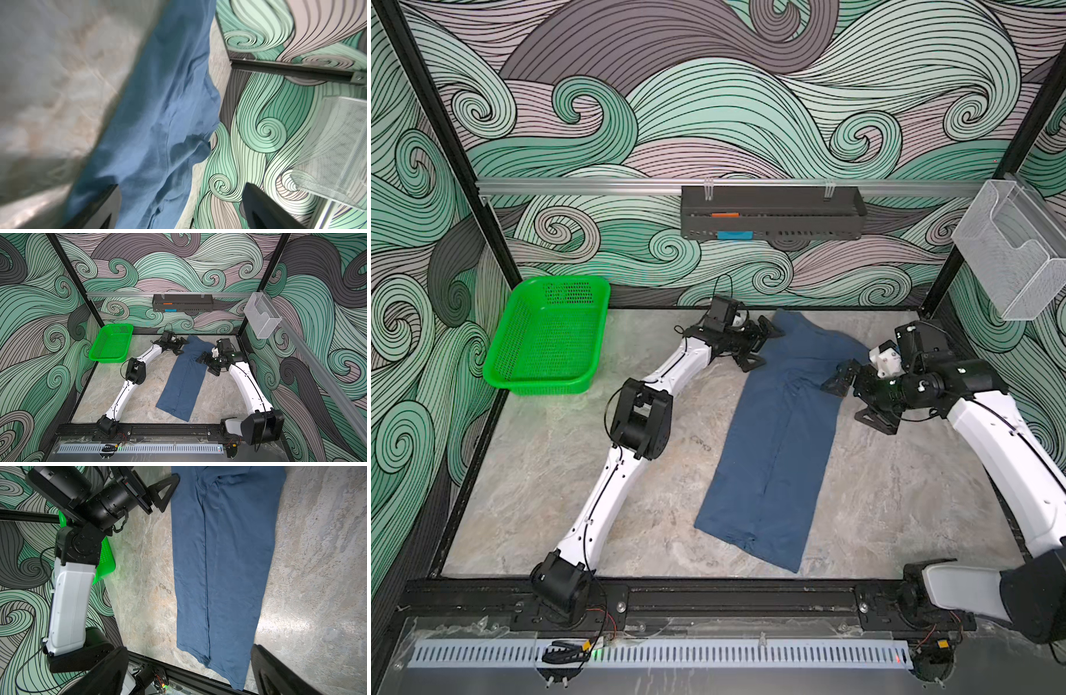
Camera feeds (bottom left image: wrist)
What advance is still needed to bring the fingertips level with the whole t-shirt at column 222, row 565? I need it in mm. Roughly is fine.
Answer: 202
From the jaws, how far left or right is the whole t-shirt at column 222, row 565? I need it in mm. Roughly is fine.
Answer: 75 to the right
